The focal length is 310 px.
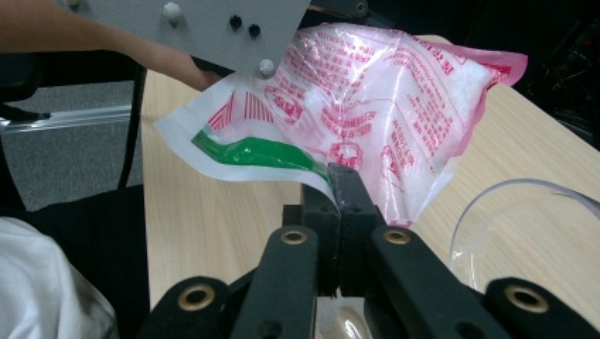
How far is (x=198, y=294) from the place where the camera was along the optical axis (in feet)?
0.197

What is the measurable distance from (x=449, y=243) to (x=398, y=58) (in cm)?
22.6

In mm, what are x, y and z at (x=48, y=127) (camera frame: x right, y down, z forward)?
(-958, -157, 1165)

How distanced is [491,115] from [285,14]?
0.474 meters

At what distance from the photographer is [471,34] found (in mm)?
1386

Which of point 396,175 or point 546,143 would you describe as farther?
point 546,143

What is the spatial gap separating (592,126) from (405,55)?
182.0cm

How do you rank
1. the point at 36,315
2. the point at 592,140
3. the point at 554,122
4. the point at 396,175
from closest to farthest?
the point at 396,175, the point at 36,315, the point at 554,122, the point at 592,140

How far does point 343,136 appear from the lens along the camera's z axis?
136 millimetres

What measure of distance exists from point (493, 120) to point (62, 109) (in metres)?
1.474

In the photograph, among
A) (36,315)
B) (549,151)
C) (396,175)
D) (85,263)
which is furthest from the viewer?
(549,151)

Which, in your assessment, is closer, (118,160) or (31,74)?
(31,74)

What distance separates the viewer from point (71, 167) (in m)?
1.061

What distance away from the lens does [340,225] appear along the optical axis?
0.271ft

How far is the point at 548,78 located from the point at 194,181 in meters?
1.876

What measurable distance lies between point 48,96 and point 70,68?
0.199m

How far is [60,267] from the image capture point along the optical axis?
0.280 meters

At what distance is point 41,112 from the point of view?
1.210m

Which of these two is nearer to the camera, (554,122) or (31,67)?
(31,67)

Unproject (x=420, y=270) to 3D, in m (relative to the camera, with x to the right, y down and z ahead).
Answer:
(0.025, 0.021, 0.062)

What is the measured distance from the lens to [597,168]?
0.413 metres

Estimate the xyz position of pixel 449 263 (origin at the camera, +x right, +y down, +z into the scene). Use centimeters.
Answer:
(14.3, 9.0, 29.1)

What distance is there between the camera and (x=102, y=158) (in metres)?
1.099
